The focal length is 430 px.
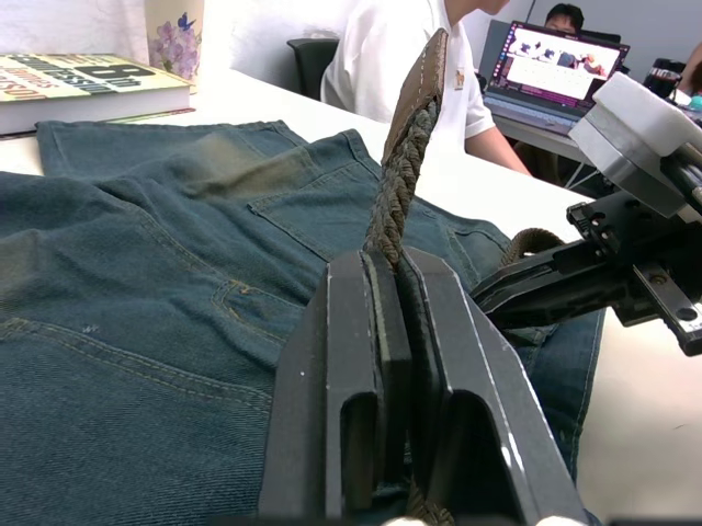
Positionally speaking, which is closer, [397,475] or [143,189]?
[397,475]

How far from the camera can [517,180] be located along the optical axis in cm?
65.6

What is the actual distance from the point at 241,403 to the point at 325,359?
0.154 metres

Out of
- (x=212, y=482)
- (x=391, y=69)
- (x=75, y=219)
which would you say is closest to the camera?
(x=212, y=482)

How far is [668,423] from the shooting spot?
0.899 feet

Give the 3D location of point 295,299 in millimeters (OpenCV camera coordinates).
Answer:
(-32, 24, 269)

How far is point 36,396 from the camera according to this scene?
0.182m

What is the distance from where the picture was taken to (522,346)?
26.5 centimetres

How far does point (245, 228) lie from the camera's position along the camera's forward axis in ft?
1.091

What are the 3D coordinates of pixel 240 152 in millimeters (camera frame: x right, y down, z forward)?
(-117, -117, 473)

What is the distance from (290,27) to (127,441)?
978 millimetres

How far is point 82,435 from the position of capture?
17.2cm

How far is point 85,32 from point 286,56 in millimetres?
450

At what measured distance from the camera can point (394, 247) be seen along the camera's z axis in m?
0.085

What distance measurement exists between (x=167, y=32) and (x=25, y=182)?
0.445 m

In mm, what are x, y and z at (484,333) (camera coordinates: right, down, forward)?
(20, 11, 65)

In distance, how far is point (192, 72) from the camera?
26.63 inches

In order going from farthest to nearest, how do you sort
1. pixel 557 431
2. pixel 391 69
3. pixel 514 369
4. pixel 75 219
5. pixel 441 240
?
pixel 391 69, pixel 441 240, pixel 75 219, pixel 557 431, pixel 514 369

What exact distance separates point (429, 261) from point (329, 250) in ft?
0.846

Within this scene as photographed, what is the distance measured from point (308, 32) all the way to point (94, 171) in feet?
2.602

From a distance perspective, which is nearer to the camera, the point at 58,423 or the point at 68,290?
the point at 58,423

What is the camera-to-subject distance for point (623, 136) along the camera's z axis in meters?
0.155

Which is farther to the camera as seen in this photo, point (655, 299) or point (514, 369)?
point (655, 299)
